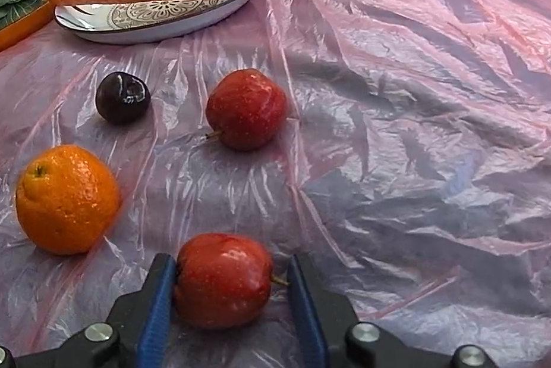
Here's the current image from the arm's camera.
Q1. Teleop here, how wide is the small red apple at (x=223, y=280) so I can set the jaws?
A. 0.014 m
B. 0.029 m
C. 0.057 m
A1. B.

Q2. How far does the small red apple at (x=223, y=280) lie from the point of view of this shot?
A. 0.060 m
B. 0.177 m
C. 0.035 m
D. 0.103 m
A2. D.

